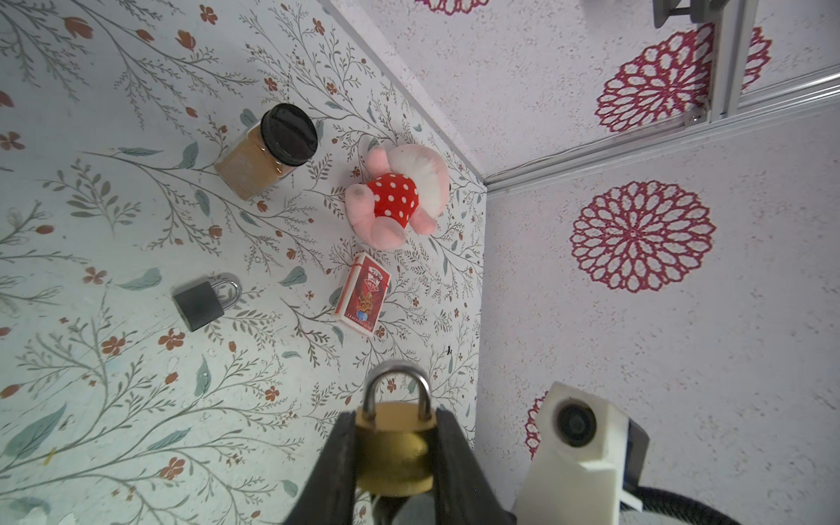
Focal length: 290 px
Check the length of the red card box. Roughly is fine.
3 inches
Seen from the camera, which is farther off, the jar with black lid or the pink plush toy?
The pink plush toy
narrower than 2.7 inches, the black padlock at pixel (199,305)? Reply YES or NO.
YES
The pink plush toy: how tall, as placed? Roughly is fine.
3 inches
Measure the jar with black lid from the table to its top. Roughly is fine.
4 inches
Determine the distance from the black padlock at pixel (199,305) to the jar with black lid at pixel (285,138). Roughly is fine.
6 inches
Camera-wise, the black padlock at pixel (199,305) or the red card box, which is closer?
The black padlock
